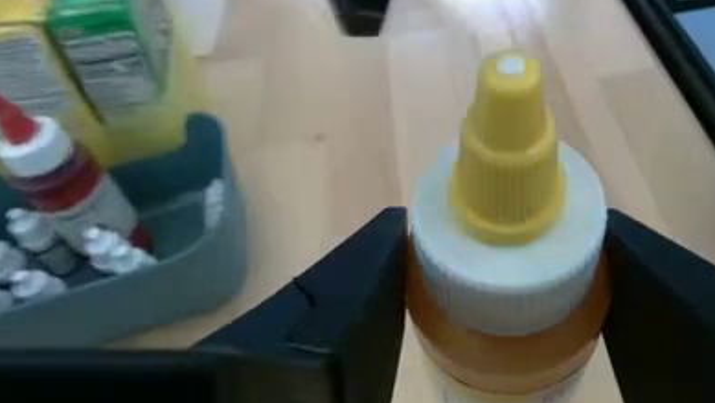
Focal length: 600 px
| the yellow cap at (508, 172) span across (mm) | 12 |
| the red-capped bottle at (67, 186) z-depth (mm) | 288 |
| d(the white label at (103, 208), the red-capped bottle at (67, 186)) (mm) | 25 |
